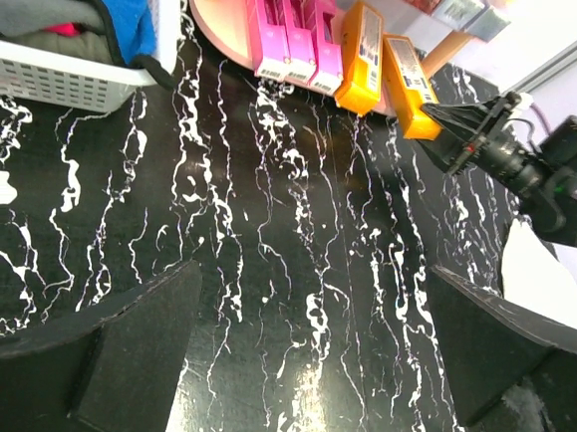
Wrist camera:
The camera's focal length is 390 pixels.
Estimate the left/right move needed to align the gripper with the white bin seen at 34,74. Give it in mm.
left: 227mm
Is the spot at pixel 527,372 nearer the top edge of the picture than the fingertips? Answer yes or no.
no
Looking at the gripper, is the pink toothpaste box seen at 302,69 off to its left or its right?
left
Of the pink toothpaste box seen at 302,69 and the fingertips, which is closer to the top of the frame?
the pink toothpaste box seen at 302,69
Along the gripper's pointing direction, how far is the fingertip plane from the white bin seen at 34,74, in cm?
approximately 20.7cm
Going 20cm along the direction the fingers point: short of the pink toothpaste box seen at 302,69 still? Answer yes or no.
yes
